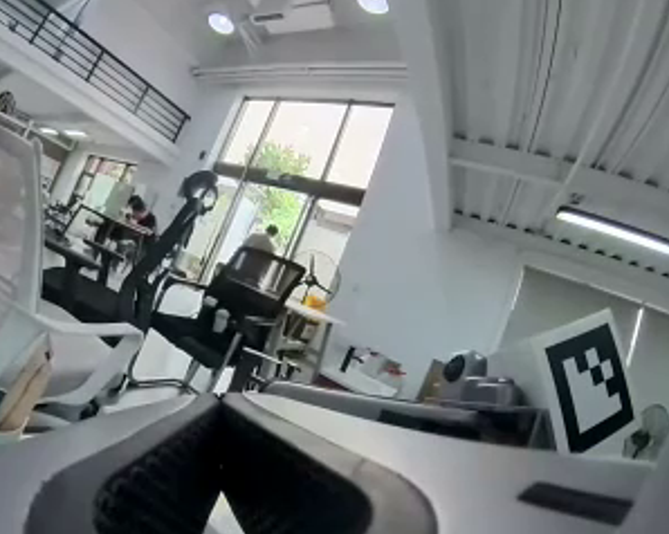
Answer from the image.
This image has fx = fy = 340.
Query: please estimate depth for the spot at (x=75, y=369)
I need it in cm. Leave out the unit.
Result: 60.7
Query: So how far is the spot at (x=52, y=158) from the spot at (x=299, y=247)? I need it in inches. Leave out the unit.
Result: 189.0
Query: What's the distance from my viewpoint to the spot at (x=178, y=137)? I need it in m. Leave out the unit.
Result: 5.381
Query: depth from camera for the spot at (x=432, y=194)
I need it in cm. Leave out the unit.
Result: 354.9
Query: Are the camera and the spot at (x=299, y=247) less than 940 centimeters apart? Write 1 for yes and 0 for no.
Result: 1
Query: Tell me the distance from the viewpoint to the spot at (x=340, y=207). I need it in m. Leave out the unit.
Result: 4.783
